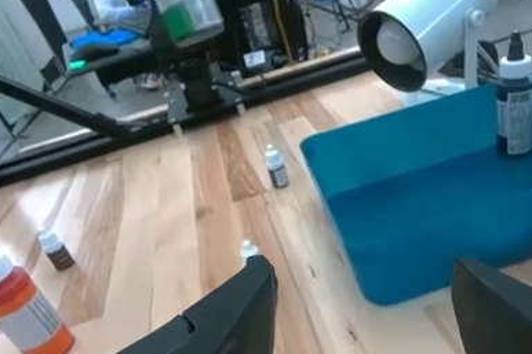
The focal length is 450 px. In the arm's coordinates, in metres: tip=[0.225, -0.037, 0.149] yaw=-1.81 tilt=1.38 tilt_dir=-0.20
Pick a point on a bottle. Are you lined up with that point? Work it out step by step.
Bottle: pixel (7, 295)
Spot straight below the gripper: below the image
Offset right in the image ≈ -0.257 m
Offset up in the image ≈ 0.145 m
Image right, in the arm's axes = (cos(yaw), sin(yaw)) = (cos(-1.81), sin(-1.81)) = (-0.237, -0.972)
Image up, in the arm's axes = (-sin(yaw), cos(yaw)) = (0.972, -0.237)
Move = offset right * image right + offset up * image up = -0.257 * (-0.237, -0.972) + 0.145 * (0.972, -0.237) = (0.202, 0.215) m
New position = tip + move = (0.225, -0.037) + (0.202, 0.215) = (0.427, 0.178) m
Distance to move = sqrt(0.202^2 + 0.215^2) = 0.295 m
Lined up (within 0.02 m)? 0.295 >= 0.02, so no
